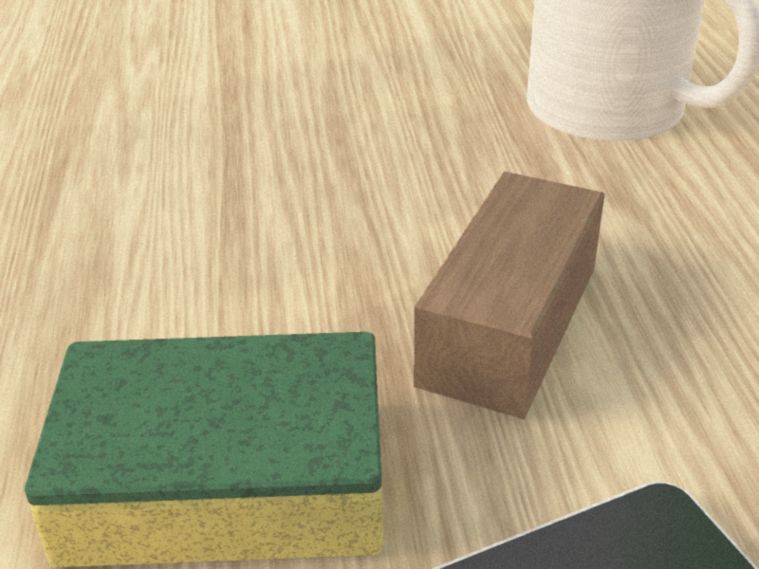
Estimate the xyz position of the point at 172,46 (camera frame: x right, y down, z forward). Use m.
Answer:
(-0.117, -0.134, 0.584)

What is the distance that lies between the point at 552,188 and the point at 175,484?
0.186 metres

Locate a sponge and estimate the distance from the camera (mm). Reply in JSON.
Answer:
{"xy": [211, 450], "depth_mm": 293}

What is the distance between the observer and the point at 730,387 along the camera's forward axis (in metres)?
0.360

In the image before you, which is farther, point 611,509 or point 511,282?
point 511,282

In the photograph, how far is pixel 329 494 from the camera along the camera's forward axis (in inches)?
11.28

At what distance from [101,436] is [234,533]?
0.156 ft

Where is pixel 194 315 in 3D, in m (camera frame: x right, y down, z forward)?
(-0.071, 0.012, 0.395)

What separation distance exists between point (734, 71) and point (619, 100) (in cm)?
5.2

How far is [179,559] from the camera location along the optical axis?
0.989 ft

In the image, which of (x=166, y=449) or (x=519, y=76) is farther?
(x=519, y=76)

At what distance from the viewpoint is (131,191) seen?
466mm

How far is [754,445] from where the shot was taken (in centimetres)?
33.8

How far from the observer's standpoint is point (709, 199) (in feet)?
1.485

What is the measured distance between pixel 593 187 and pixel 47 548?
27.9 centimetres

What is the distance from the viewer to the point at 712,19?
60.2cm

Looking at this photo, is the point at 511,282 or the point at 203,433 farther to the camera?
the point at 511,282

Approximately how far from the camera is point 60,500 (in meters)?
0.284
